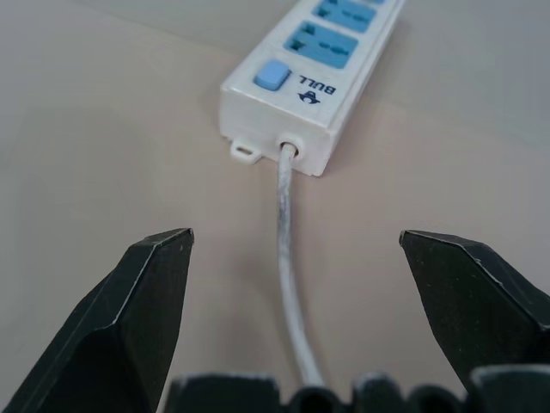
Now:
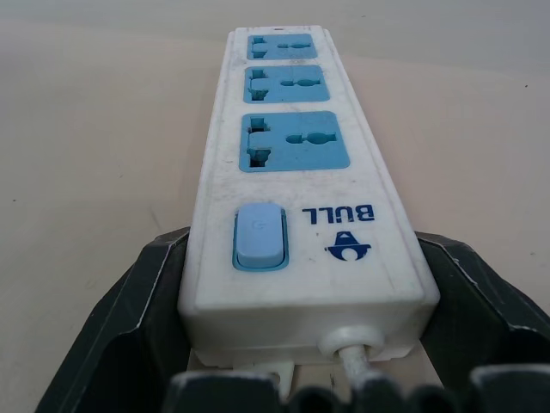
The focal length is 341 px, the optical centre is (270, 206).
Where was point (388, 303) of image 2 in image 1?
moved
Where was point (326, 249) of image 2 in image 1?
moved
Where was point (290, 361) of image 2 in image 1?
moved
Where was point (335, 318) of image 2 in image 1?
moved
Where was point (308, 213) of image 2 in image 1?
moved
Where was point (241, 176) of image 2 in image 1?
moved
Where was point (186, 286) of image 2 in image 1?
moved
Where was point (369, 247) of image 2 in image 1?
moved
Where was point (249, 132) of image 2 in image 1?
moved
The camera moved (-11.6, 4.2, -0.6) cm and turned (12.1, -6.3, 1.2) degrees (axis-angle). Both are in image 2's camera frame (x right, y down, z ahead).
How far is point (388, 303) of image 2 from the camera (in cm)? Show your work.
In image 1: it moved, so can't triangulate
Estimated depth: about 6.8 cm
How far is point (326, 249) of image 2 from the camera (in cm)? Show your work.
In image 1: it moved, so can't triangulate
Estimated depth: about 7.7 cm
